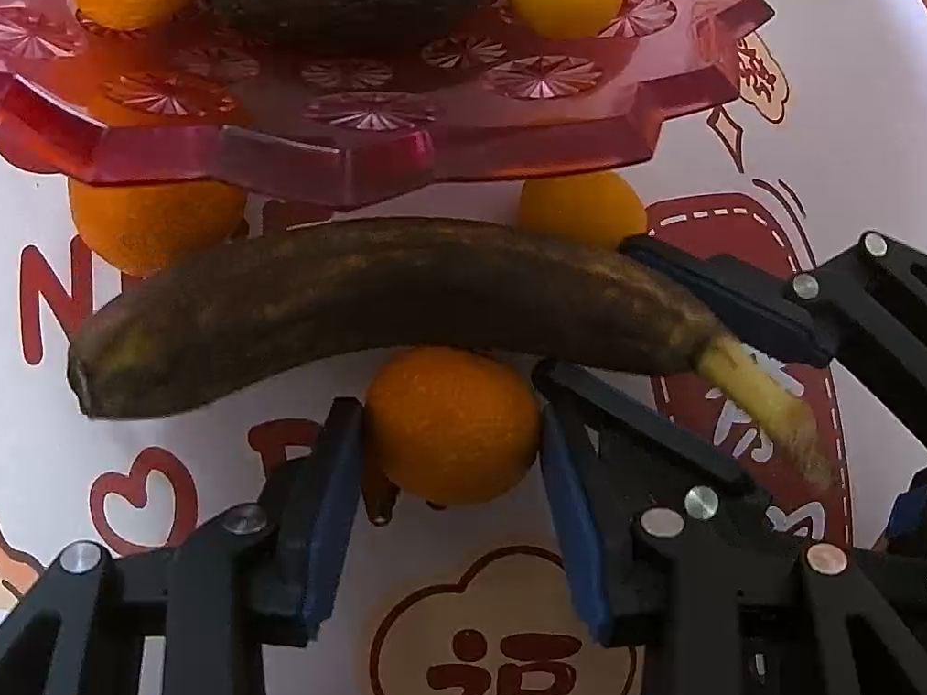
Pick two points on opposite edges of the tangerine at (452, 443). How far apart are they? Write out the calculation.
True size ≈ 3.4 cm
Opposite edges: (448, 347), (456, 506)
Apparent size = sqrt((456 - 448)^2 + (506 - 347)^2) = 159 px
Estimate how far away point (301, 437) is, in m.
0.133
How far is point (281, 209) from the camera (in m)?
0.145
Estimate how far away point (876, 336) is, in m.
0.102
